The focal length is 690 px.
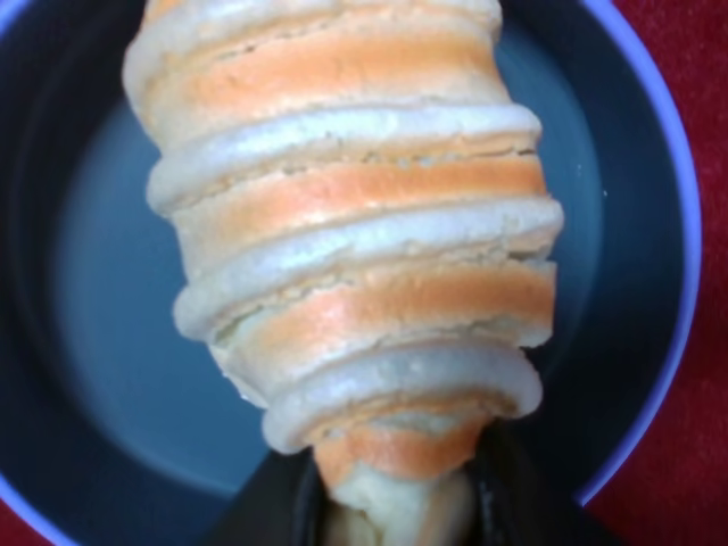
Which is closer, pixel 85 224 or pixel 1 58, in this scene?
pixel 1 58

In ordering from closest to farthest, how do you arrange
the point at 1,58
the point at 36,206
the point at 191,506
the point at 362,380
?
1. the point at 362,380
2. the point at 1,58
3. the point at 36,206
4. the point at 191,506

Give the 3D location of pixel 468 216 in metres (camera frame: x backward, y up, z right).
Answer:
(-0.087, 0.007, 0.013)

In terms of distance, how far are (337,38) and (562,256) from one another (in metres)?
0.10

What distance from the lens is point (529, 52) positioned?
0.504 feet

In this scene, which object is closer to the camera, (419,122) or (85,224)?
(419,122)

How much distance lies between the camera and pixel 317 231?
0.08 metres

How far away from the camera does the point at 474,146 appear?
0.09 meters

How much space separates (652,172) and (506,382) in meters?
0.07

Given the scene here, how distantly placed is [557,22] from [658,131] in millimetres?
29

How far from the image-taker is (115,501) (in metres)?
0.15

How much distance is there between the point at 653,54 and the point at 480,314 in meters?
0.10

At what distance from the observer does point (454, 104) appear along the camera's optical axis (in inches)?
3.55

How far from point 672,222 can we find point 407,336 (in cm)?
8.2

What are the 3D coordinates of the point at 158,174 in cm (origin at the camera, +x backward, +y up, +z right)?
(-9.2, 1.3, -2.7)

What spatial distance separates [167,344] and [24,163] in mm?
51

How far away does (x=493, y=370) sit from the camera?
0.09 meters

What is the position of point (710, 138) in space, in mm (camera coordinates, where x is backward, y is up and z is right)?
(-171, 33, 84)

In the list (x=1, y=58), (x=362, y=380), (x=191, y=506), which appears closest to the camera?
(x=362, y=380)

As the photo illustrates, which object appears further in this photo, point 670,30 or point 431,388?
point 670,30

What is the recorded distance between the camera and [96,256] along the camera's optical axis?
15.7 centimetres

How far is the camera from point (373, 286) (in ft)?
0.28

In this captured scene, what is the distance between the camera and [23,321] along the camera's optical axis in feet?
0.50
